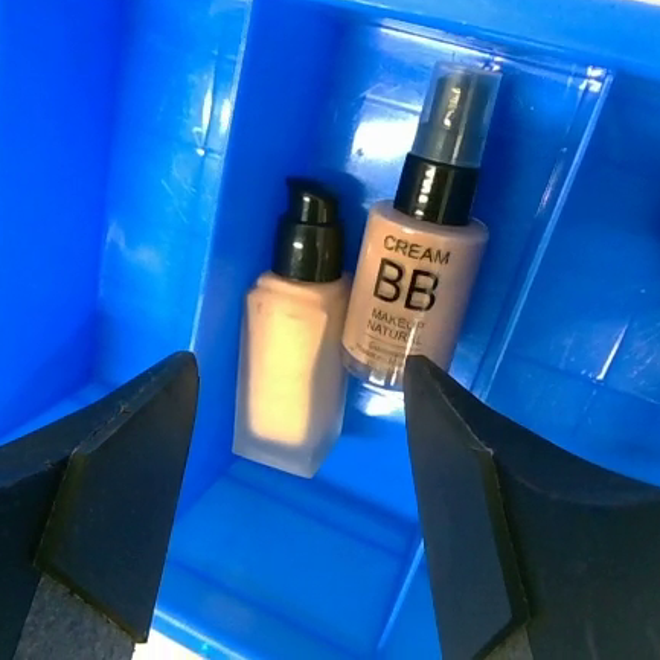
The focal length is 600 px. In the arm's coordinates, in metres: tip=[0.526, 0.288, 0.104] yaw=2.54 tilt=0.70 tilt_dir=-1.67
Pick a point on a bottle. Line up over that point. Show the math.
Bottle: pixel (421, 252)
Going straight down, the gripper lands at: (351, 321)
Gap right in the image ≈ 0.022 m
Gap up in the image ≈ 0.025 m
Image right, in the arm's axes = (cos(yaw), sin(yaw)) = (cos(2.54), sin(2.54)) = (-0.824, 0.566)
Image up, in the arm's axes = (-sin(yaw), cos(yaw)) = (-0.566, -0.824)
Move = gap right × image right + gap up × image up = 0.022 × (-0.824, 0.566) + 0.025 × (-0.566, -0.824) = (-0.032, -0.008) m
New position = tip + move = (0.526, 0.288) + (-0.032, -0.008) = (0.494, 0.280) m
Distance to move = √((-0.032)² + (-0.008)²) = 0.033 m
Lined up before moving (within 0.02 m)? 0.033 ≥ 0.02, so no
